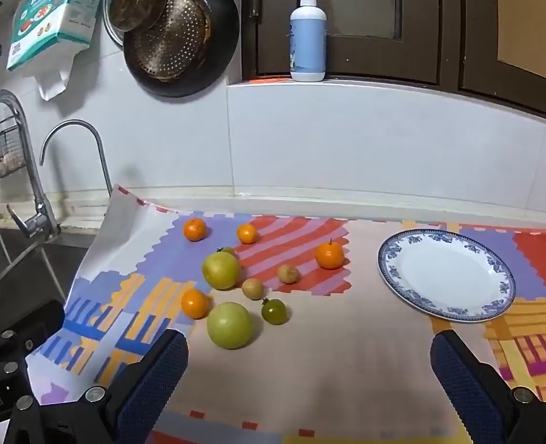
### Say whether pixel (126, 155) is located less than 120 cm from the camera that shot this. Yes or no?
Yes

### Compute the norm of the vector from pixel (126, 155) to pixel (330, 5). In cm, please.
Around 49.1 cm

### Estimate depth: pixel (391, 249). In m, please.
Around 0.420 m

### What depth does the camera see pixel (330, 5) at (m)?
Around 0.425 m

